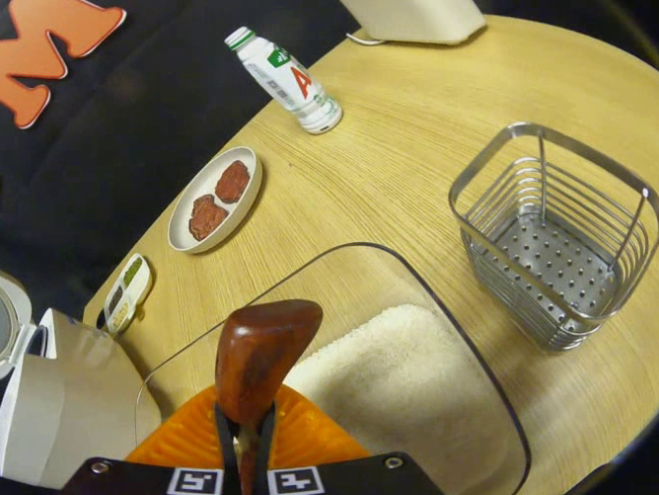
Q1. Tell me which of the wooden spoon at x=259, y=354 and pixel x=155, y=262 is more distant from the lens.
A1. pixel x=155, y=262

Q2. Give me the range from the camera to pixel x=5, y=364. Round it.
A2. Looks like 27 cm.

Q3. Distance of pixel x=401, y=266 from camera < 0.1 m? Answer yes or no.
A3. no

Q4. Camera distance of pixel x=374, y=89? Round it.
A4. Its depth is about 41 cm.

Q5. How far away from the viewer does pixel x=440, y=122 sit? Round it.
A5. Around 31 cm.

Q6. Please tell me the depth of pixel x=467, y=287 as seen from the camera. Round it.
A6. 22 cm, roughly.

